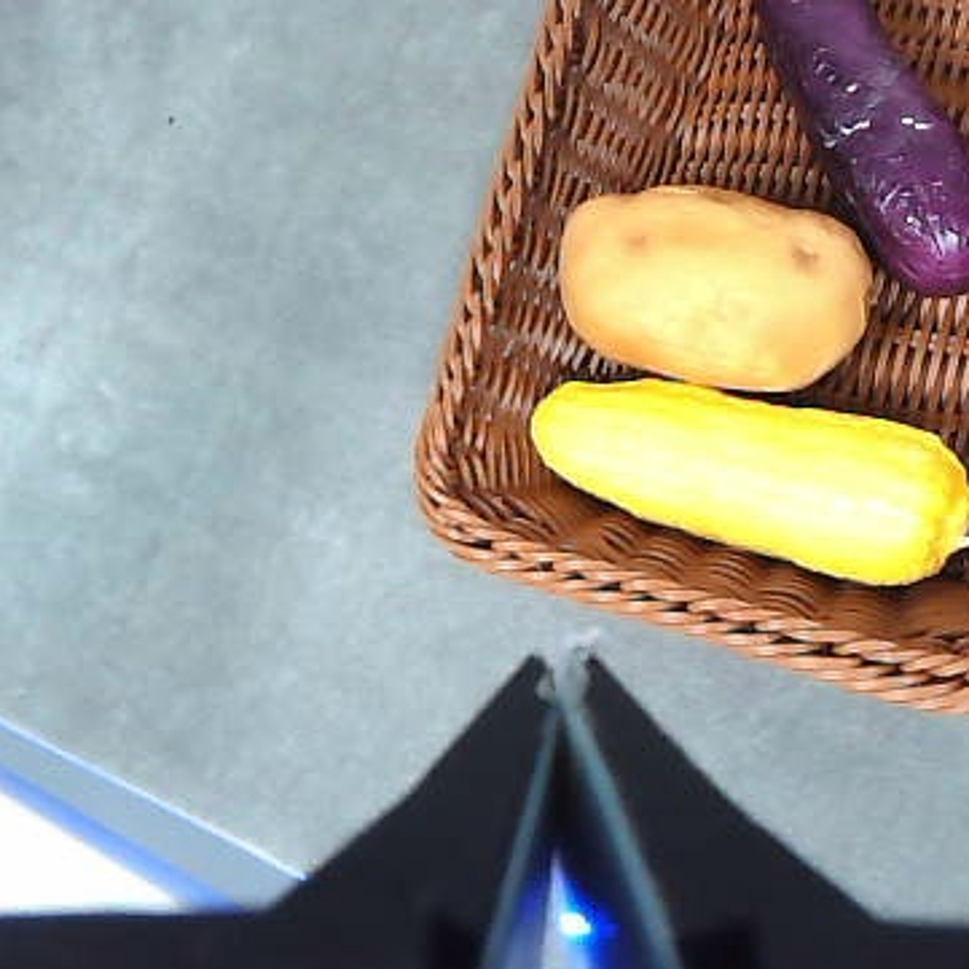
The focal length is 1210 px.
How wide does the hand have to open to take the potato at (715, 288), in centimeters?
5

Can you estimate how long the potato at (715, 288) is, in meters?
0.09

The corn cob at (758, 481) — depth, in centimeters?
34

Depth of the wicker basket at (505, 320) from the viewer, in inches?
15

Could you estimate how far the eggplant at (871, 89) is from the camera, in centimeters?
34

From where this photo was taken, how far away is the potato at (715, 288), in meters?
0.33

